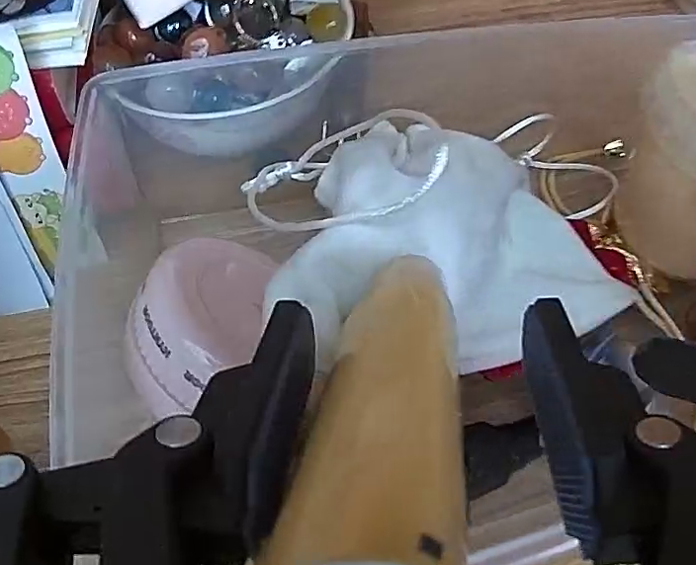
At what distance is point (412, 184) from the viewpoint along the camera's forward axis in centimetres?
15.8

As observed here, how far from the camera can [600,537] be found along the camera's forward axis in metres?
0.07

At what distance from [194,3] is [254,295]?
0.12m

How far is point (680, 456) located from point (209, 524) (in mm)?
62

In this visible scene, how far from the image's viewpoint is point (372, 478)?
0.09m

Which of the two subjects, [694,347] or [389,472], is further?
[694,347]

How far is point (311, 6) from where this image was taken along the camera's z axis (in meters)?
0.23

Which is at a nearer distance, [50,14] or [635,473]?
[635,473]

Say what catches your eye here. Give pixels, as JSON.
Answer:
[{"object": "gold tube", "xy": [384, 444]}]

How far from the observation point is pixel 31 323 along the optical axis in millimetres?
214

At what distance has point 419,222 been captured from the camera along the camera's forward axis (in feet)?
0.51

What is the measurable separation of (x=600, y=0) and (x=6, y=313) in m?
0.37

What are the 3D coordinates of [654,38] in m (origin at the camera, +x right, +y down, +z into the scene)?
(0.120, -0.093, 0.202)

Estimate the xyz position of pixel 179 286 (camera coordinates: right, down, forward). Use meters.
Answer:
(-0.043, 0.002, 0.153)

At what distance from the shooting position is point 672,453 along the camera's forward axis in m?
0.07

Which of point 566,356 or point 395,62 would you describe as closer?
point 566,356

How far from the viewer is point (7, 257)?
19.7 centimetres

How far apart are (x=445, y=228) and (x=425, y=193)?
0.01 meters
